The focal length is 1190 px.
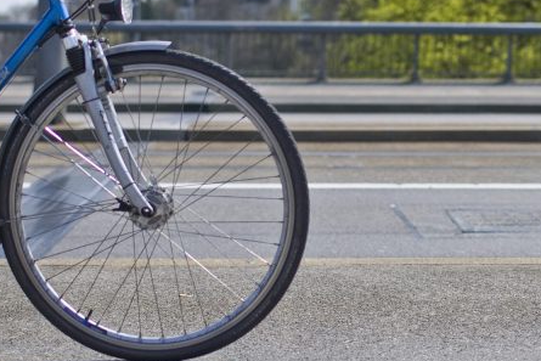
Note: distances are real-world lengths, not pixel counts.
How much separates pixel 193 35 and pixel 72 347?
13633mm

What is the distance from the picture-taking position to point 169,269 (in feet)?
12.4

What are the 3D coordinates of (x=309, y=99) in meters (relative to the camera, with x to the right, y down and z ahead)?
(0.48, -1.00, 14.58)

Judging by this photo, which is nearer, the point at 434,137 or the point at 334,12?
the point at 434,137

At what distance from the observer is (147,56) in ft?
9.94

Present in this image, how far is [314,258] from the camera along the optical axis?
14.7 ft

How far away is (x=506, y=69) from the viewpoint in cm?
1792

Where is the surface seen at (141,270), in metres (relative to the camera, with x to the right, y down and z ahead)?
(-0.42, 0.30, 3.97)

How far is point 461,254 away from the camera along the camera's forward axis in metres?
4.59

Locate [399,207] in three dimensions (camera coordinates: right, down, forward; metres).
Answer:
(0.64, 0.13, 5.92)

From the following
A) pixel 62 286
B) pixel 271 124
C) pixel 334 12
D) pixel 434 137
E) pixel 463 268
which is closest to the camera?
pixel 271 124

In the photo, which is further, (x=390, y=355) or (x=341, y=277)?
(x=341, y=277)

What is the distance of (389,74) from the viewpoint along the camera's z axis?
58.9 ft

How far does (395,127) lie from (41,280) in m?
7.12

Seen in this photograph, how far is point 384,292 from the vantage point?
3.84 m

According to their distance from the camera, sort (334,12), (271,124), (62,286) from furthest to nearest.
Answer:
(334,12) → (62,286) → (271,124)

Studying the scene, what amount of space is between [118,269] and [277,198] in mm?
1025

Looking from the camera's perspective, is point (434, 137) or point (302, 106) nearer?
point (434, 137)

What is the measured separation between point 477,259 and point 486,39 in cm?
1409

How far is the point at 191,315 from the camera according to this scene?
11.3 ft

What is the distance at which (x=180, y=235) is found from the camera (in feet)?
13.5

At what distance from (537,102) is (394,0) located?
23191 millimetres

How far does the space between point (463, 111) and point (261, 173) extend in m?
11.0
